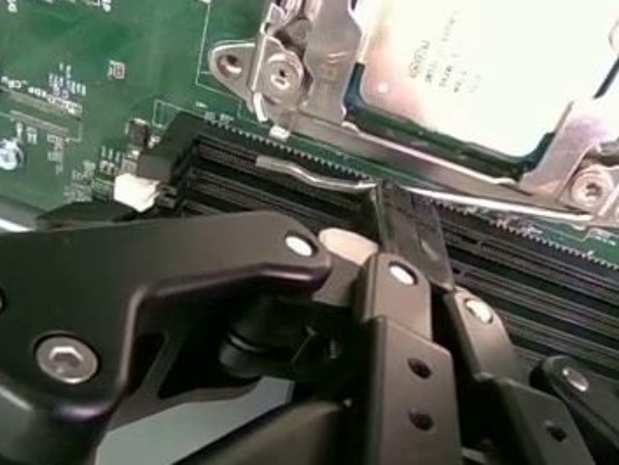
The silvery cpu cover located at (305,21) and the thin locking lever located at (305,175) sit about 0.037 metres from each other.
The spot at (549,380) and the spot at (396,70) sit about 0.066 metres from each other.
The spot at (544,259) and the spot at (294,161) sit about 0.064 metres from each other.
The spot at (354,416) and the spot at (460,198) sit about 0.085 metres from each other.
